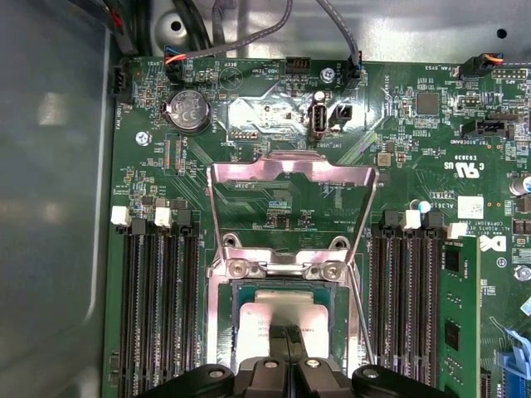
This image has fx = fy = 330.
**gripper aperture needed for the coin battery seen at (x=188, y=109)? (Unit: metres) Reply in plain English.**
The coin battery seen at (x=188, y=109) has a width of 0.024 m.

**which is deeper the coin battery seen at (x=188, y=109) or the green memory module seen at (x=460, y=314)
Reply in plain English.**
Ranking the coin battery seen at (x=188, y=109) and the green memory module seen at (x=460, y=314) by depth, the farther comes out as the coin battery.

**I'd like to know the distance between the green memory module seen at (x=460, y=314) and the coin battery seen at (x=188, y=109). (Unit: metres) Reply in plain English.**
A string stretched from the green memory module seen at (x=460, y=314) to the coin battery seen at (x=188, y=109) would measure 0.159 m.

